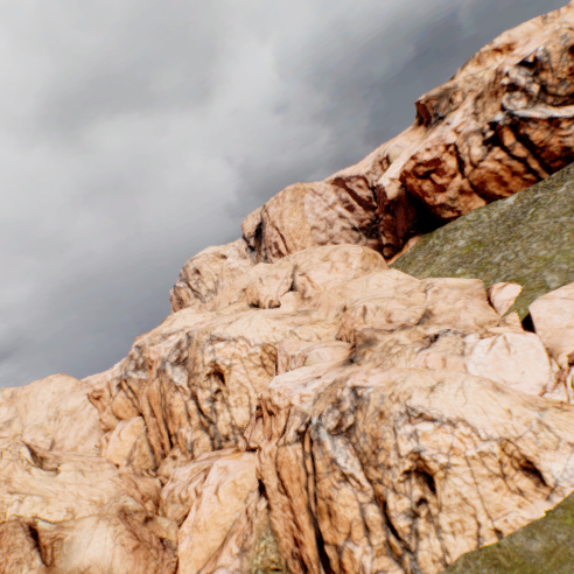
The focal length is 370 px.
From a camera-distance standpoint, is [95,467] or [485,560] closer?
[485,560]

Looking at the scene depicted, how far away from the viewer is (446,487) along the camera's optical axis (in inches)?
640

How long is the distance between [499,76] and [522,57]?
2.66 metres

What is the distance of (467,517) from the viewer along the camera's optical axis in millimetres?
15934

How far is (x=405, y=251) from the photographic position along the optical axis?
6175 cm

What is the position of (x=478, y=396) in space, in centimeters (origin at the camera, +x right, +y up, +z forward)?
(932, -533, 1821)

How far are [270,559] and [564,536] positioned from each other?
49.4 feet

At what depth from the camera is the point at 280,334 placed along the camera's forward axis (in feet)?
132

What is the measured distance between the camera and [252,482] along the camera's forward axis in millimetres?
25834

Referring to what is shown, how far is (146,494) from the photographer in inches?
1159

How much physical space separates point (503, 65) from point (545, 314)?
38.4 m

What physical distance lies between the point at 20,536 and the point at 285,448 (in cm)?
1398

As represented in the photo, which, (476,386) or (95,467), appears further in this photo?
(95,467)

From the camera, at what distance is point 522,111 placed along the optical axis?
43630 mm

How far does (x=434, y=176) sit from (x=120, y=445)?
5772 centimetres

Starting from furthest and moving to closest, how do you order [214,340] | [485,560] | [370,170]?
[370,170] > [214,340] > [485,560]

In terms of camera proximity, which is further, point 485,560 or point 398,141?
point 398,141

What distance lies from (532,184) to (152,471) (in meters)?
52.9

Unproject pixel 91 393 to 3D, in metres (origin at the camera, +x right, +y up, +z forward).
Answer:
(-31.30, -17.13, 58.95)

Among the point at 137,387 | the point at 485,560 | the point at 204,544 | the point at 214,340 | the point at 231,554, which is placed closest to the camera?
the point at 485,560

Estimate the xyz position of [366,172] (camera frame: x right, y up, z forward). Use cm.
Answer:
(1643, 2367, 7790)

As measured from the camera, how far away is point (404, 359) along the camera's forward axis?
2392 cm

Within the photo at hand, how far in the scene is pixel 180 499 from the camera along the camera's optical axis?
27.6 m
